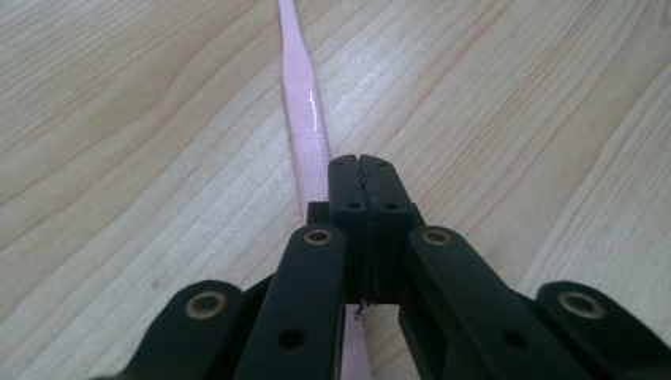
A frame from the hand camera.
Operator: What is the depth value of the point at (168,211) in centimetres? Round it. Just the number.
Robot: 11
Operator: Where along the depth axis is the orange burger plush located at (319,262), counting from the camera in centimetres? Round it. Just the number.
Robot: Not in the image
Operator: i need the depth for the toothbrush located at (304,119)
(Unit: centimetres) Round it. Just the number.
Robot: 13
